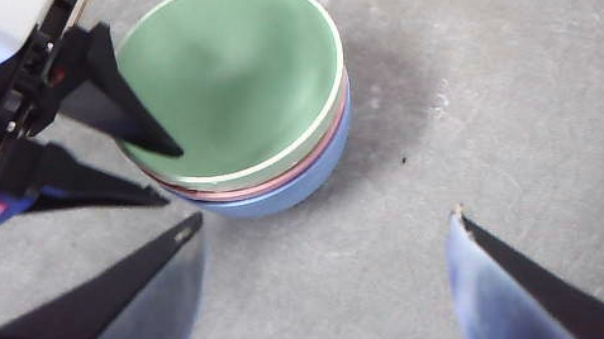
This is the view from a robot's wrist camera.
i need the depth for the blue bowl located at (290, 194)
Use a full sentence.
Answer:
The photo places the blue bowl located at (290, 194) at a depth of 34.9 cm.
fingertips—the green bowl located at (234, 62) distance? Use a full sentence.
Answer:
The Euclidean distance from the gripper fingertips to the green bowl located at (234, 62) is 29.3 cm.
If I wanted my jaws lined up with the blue bowl located at (290, 194), how far would I slide sideways? Use a full sentence.
Answer:
Seen from the wrist camera, the blue bowl located at (290, 194) is offset from the fingertips by 2.2 cm to the left.
